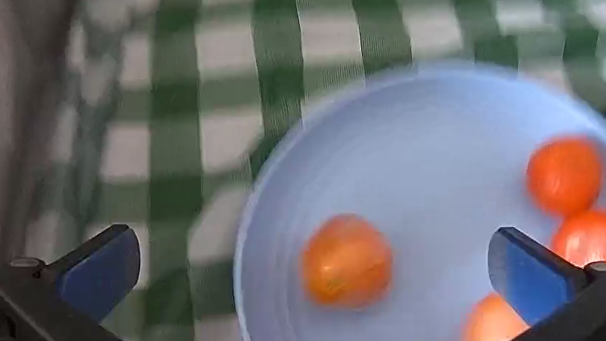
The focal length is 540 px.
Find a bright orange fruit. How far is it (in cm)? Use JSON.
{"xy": [347, 259], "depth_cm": 21.1}
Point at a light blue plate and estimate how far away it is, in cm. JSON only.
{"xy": [423, 152], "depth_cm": 25.5}
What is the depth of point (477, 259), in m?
0.227
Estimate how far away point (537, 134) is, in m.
0.252
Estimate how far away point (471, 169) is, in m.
0.250
